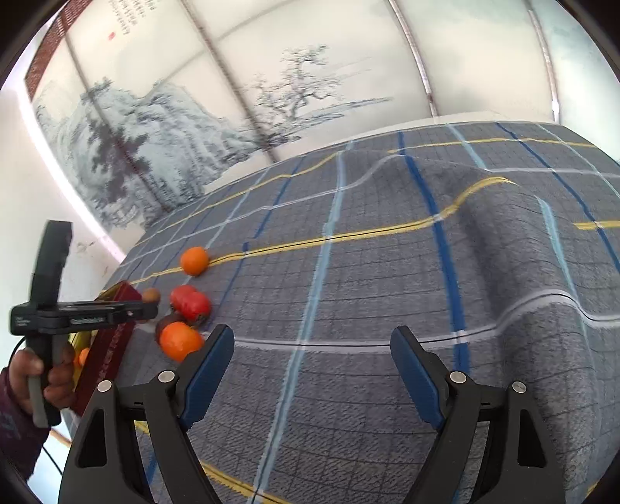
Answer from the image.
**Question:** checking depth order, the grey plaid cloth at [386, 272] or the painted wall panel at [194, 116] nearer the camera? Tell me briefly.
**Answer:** The grey plaid cloth is closer to the camera.

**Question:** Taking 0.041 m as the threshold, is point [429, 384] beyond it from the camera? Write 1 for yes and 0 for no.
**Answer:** 1

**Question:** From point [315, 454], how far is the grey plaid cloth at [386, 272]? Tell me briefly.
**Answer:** 0.134 m or so.

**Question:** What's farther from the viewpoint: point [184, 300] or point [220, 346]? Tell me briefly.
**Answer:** Point [184, 300] is farther.

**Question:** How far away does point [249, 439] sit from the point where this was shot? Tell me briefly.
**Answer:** Roughly 0.117 m from the viewpoint.

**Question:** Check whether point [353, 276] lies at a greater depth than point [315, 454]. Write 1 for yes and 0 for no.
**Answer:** 1

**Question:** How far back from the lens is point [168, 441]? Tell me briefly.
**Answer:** Its depth is about 0.039 m.

